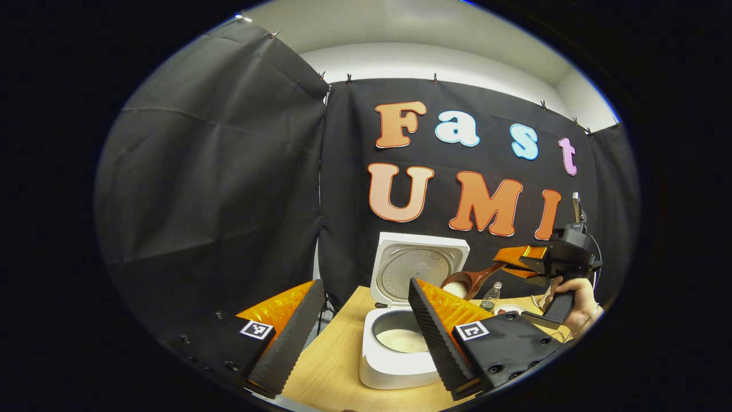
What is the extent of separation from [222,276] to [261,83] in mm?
807

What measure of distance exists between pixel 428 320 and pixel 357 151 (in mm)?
991

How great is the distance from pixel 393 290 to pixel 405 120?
91.0cm

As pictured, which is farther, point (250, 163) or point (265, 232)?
point (265, 232)

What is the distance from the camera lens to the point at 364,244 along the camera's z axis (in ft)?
3.226

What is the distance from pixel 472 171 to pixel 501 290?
0.762 metres

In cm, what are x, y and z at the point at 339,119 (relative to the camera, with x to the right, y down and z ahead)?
(-15.3, -60.3, 97.6)

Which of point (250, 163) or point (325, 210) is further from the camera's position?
point (325, 210)

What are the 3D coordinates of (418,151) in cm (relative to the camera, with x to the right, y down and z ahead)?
(27.3, -32.2, 85.3)

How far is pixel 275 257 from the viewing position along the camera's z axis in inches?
26.94

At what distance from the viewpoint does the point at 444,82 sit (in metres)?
0.782

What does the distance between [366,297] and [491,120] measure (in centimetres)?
122.3

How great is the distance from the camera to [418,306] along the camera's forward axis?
11.3 cm

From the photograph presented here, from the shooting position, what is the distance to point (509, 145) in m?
0.694

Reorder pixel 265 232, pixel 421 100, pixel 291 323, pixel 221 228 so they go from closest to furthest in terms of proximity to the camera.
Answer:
pixel 291 323
pixel 221 228
pixel 265 232
pixel 421 100

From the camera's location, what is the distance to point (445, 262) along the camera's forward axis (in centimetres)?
40.0

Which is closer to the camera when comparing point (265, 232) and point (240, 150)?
point (240, 150)

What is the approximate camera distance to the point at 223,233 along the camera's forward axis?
44.3cm

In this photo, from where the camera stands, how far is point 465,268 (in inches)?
30.80

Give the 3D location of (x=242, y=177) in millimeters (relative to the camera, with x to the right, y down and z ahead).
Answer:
(-408, -116, 505)

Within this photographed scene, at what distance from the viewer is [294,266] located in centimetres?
80.4

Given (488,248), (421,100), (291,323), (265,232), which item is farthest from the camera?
(421,100)

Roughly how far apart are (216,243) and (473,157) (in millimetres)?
1136
